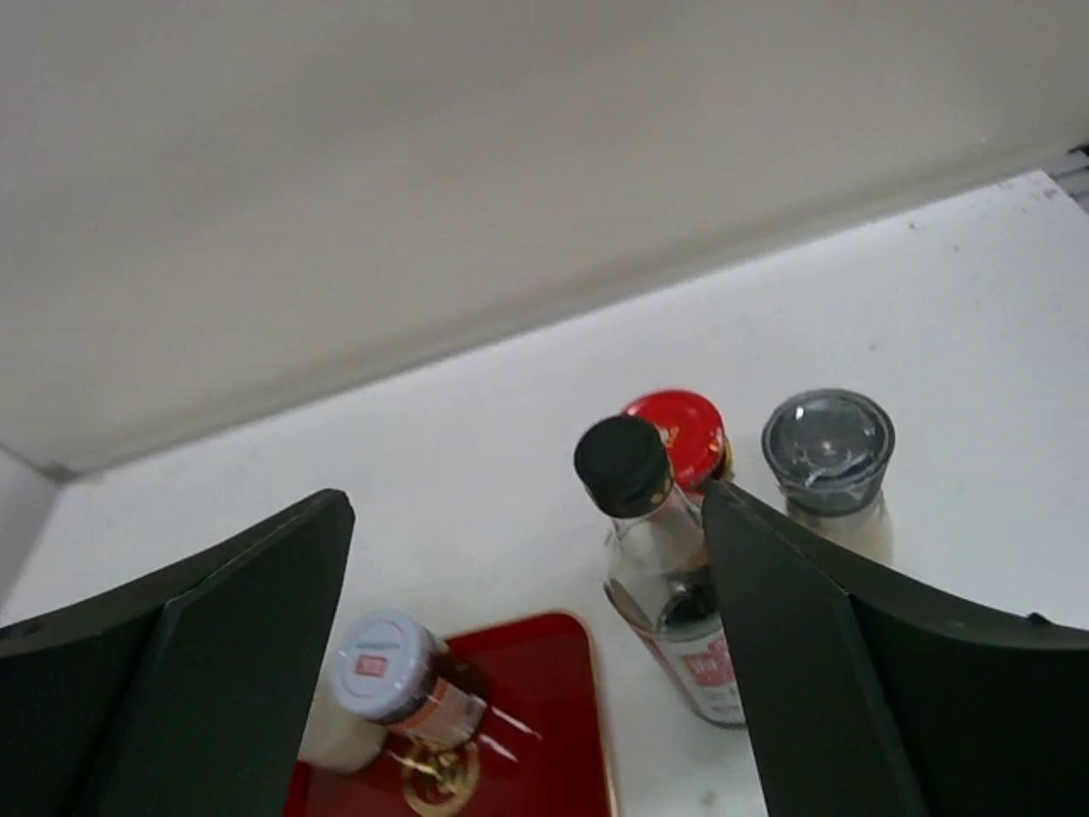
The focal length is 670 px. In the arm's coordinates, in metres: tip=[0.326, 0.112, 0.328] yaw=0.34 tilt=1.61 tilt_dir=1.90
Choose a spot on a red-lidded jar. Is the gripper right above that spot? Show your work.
Red-lidded jar: pixel (689, 424)
Spot straight below the gripper: (753, 803)
Error right in the image ~ 0.021 m (measured in the arm's xy plane; from this camera angle, the point appears left of the landing spot)
Error up in the image ~ 0.154 m
Image right, in the arm's axes = (cos(yaw), sin(yaw)) = (cos(0.34), sin(0.34)) = (0.943, 0.333)
Image up, in the arm's axes = (-sin(yaw), cos(yaw)) = (-0.333, 0.943)
Move = error right * image right + error up * image up = 0.021 * (0.943, 0.333) + 0.154 * (-0.333, 0.943) = (-0.031, 0.152) m
Goal = tip + move = (0.326, 0.112) + (-0.031, 0.152) = (0.295, 0.264) m
Distance to move = sqrt((-0.031)**2 + 0.152**2) = 0.155 m
Lined up (within 0.02 m)? 0.155 >= 0.02, so no
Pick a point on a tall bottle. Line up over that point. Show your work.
Tall bottle: pixel (659, 586)
Spot straight below the gripper: (753, 803)
Error right in the image ~ -0.001 m
Error up in the image ~ 0.045 m
Image right, in the arm's axes = (cos(yaw), sin(yaw)) = (cos(0.34), sin(0.34)) = (0.943, 0.333)
Image up, in the arm's axes = (-sin(yaw), cos(yaw)) = (-0.333, 0.943)
Move = error right * image right + error up * image up = -0.001 * (0.943, 0.333) + 0.045 * (-0.333, 0.943) = (-0.016, 0.042) m
Goal = tip + move = (0.326, 0.112) + (-0.016, 0.042) = (0.310, 0.154) m
Distance to move = sqrt((-0.016)**2 + 0.042**2) = 0.045 m
Lined up already (within 0.02 m)? 0.045 >= 0.02, so no
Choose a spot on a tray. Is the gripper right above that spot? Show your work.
Tray: pixel (535, 761)
Spot straight below the gripper: (753, 803)
Error right in the image ~ -0.127 m
Error up in the image ~ 0.034 m
Image right, in the arm's axes = (cos(yaw), sin(yaw)) = (cos(0.34), sin(0.34)) = (0.943, 0.333)
Image up, in the arm's axes = (-sin(yaw), cos(yaw)) = (-0.333, 0.943)
Move = error right * image right + error up * image up = -0.127 * (0.943, 0.333) + 0.034 * (-0.333, 0.943) = (-0.131, -0.010) m
Goal = tip + move = (0.326, 0.112) + (-0.131, -0.010) = (0.195, 0.102) m
Distance to move = sqrt((-0.131)**2 + (-0.010)**2) = 0.131 m
Lined up (within 0.02 m)? 0.131 >= 0.02, so no
